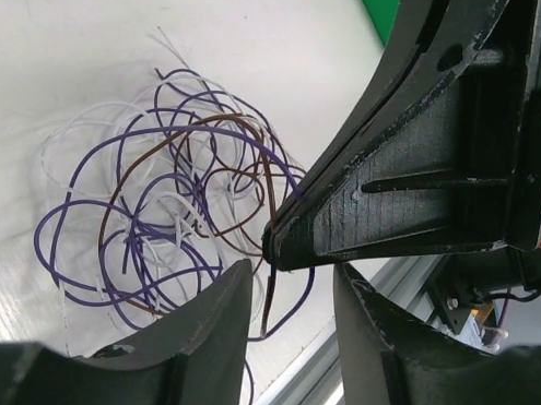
Quick one: depth of point (115,59)? about 28.1 centimetres
Verify: point (3,313) has smaller depth from the camera than point (475,8). Return a boolean. false
Does the gap between the lens and point (246,115) exceed 20 centimetres? Return a boolean. true
Point (463,338) — depth? about 46.2 centimetres
Okay, point (416,82) versus point (336,378): which one's closer to the camera? point (416,82)
